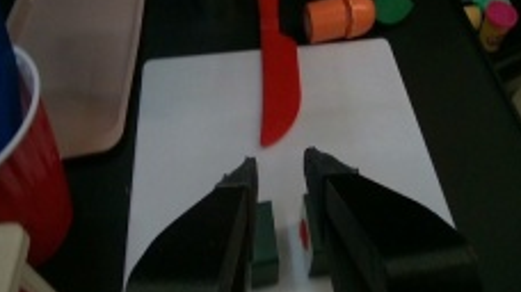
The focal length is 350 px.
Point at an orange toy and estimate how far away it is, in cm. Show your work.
Position in the image: (334, 17)
Opposite edges: (304, 23), (376, 11)
Size in the image = √((376 - 304)² + (23 - 11)²) = 73 px
Actual size ≈ 7.9 cm
Depth = focal length × actual size / size in the image = 350 × 7.9 / 73 = 37.9 cm
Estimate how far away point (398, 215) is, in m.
0.087
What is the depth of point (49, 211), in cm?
24.4
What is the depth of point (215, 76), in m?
0.361
